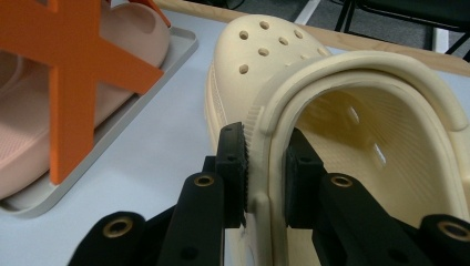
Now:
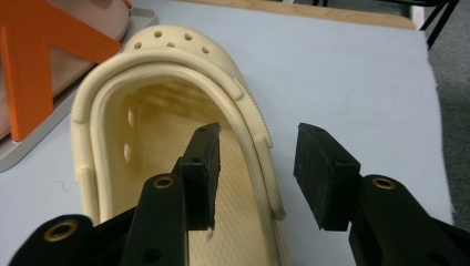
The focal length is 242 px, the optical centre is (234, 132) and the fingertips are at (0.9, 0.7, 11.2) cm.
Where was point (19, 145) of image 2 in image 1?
[57, 188]
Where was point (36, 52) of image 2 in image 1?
[83, 90]
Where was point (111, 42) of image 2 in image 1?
[153, 71]
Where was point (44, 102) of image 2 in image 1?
[85, 140]
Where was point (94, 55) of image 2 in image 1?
[136, 86]
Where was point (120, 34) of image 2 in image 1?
[160, 60]
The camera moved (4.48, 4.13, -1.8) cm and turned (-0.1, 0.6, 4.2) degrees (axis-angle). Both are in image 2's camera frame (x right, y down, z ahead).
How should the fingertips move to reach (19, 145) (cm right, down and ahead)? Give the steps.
Match in image 1: (57, 188)
Lens distortion: small
With the camera's turn undone = (57, 188) rotated by (0.1, -0.6, -4.2) degrees = (58, 201)
Parallax in y = 201 − 145 = 56 px
Pixels from centre = 201 − 132 = 69 px
Depth = (focal length × move down − pixels from centre × move ahead) ÷ parallax = (242 × 4.13 − 69 × (-1.8)) ÷ 56 = (999.46 − (-124.2)) ÷ 56 = 1123.66 ÷ 56 = 20.1 cm
Right of the camera ≈ -18.1 cm
Down from the camera ≈ 1.1 cm
From the fingertips = (right, down, depth) − fingertips = (-18.1, 1.1, 20.1) − (0.9, 0.7, 11.2) = (-19.0, 0.4, 8.9) cm
Between the fingers? no
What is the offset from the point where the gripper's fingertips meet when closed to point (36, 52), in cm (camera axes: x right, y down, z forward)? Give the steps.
Match in image 1: (83, 90)
Lens distortion: small
With the camera's turn undone = (83, 90) rotated by (0.1, -0.6, -4.2) degrees = (77, 101)
Parallax in y = 101 − 52 = 49 px
Pixels from centre = 101 − 132 = -31 px
Depth = (focal length × move down − pixels from centre × move ahead) ÷ parallax = (242 × 4.13 − (-31) × (-1.8)) ÷ 49 = (999.46 − 55.8) ÷ 49 = 943.66 ÷ 49 = 19.3 cm
Right of the camera ≈ -16.0 cm
Down from the camera ≈ -6.4 cm
From the fingertips = (right, down, depth) − fingertips = (-16.0, -6.4, 19.3) − (0.9, 0.7, 11.2) = (-16.9, -7.1, 8.1) cm
Between the fingers? no
